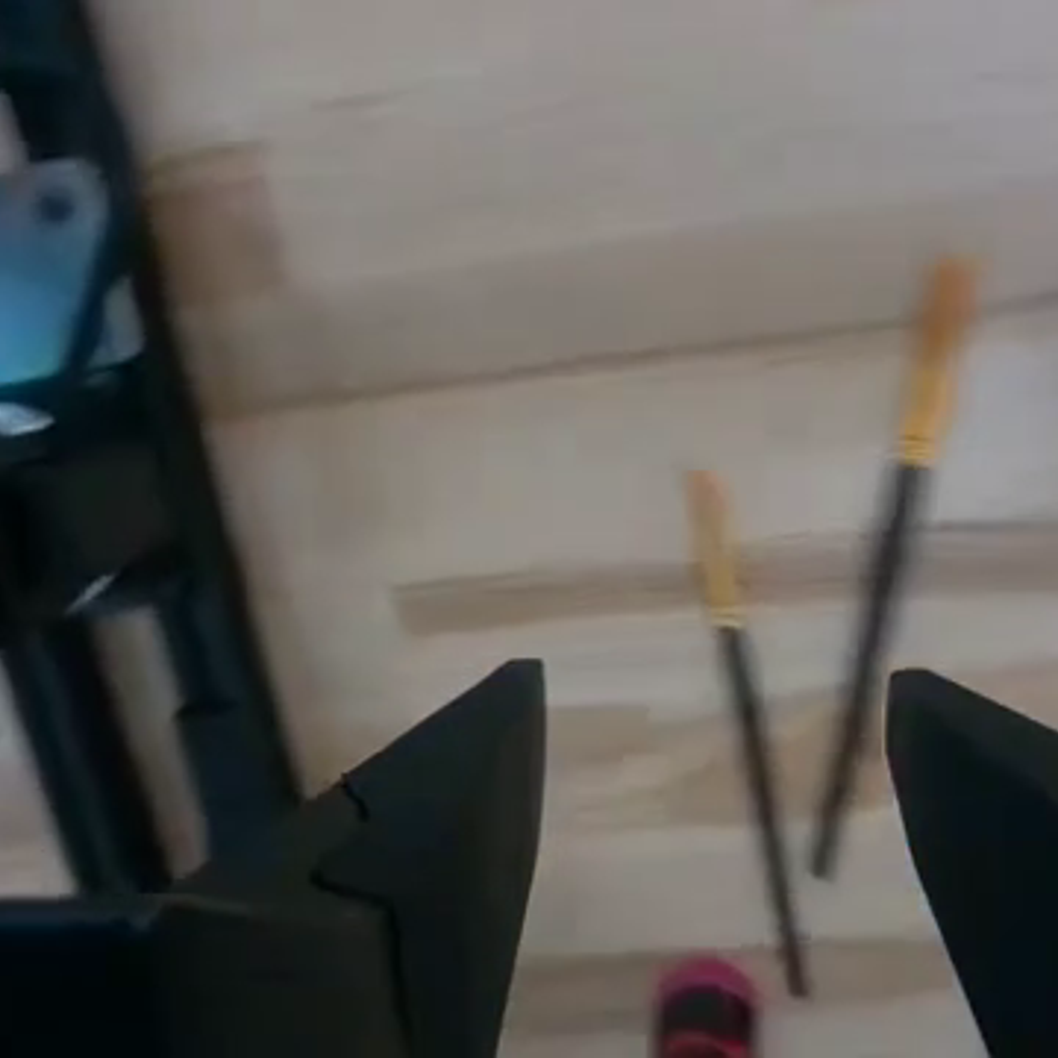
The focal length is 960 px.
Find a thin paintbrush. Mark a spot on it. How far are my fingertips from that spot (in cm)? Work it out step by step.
Where the fingertips would meet: pixel (719, 704), depth ≈ 11.0 cm
Thin paintbrush: pixel (953, 283), depth ≈ 24.0 cm
Forward = object depth - fingertip depth = 24.0 - 11.0 = 13.0 cm
Right of the fingertips ≈ 7.1 cm
Down from the fingertips ≈ -8.3 cm
Total distance = √(forward² + right² + down²) = √(13.0² + 7.1² + (-8.3)²) = 17.0 cm
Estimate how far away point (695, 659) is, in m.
0.28
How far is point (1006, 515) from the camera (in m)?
0.25
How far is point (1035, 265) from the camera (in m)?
0.24
